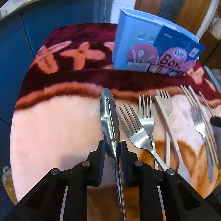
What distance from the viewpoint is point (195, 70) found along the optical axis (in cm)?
25.7

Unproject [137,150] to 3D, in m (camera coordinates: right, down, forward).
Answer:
(0.034, 0.051, 0.125)

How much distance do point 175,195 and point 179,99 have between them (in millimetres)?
175

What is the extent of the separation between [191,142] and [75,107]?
0.194 metres

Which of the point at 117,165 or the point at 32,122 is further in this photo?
the point at 32,122

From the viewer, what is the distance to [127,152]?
0.304 feet

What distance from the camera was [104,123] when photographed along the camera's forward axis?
12.5cm

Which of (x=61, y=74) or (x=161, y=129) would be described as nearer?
(x=161, y=129)

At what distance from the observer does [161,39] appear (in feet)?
0.390

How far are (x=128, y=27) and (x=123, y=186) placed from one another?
20.9 centimetres

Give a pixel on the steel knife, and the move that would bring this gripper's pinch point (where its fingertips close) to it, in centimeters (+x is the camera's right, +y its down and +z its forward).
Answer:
[109,117], offset (-0.5, -3.4, -0.2)

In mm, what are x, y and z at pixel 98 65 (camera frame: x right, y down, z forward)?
(-25, -92, 201)

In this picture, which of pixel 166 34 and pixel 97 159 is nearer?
pixel 97 159

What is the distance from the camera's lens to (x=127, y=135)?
0.132 metres

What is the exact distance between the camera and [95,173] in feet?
0.223

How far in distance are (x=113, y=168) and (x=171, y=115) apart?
0.122 metres

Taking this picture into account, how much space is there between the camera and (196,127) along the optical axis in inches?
5.77

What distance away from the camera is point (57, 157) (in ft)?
0.364
